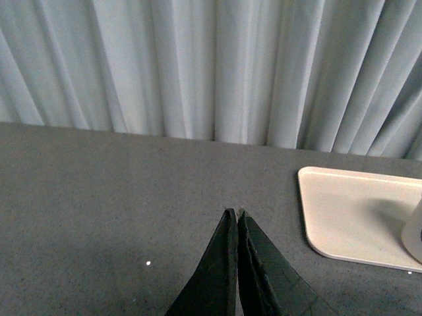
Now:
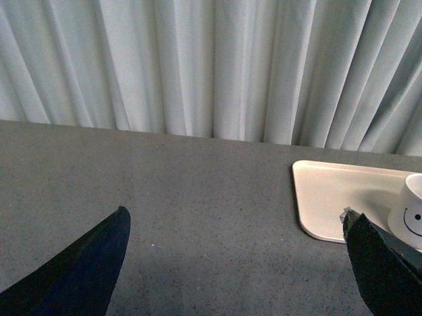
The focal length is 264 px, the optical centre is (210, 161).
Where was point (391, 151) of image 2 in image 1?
[402, 155]
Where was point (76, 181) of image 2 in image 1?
[69, 189]
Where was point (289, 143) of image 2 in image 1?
[294, 147]
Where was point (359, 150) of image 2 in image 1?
[368, 154]
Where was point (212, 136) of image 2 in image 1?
[213, 139]
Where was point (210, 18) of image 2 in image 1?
[210, 15]
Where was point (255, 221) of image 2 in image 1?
hidden
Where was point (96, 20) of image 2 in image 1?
[89, 17]
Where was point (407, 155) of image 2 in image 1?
[419, 160]
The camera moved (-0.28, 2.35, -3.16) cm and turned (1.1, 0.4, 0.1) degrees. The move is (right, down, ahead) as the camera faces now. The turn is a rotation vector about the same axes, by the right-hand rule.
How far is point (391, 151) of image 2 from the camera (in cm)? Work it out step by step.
Match in image 1: (402, 155)
Lens distortion: small
With the camera's turn undone = (402, 155) rotated by (-1.1, -0.4, -0.1) degrees = (399, 160)
Disparity in y = 160 − 151 = 9 px, too small to triangulate
Estimated depth ≈ 68.2 cm
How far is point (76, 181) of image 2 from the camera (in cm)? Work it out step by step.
Match in image 1: (69, 189)
Lens distortion: small
With the camera's turn undone = (69, 189) rotated by (-1.1, -0.4, -0.1) degrees = (66, 195)
Disparity in y = 195 − 181 = 14 px
Pixels from centre = 195 − 161 = 34 px
Depth = (focal length × move down − pixels from centre × move ahead) ÷ disparity = (264 × 2.35 − 34 × (-3.16)) ÷ 14 = (620.4 − (-107.44)) ÷ 14 = 727.84 ÷ 14 = 52.0 cm
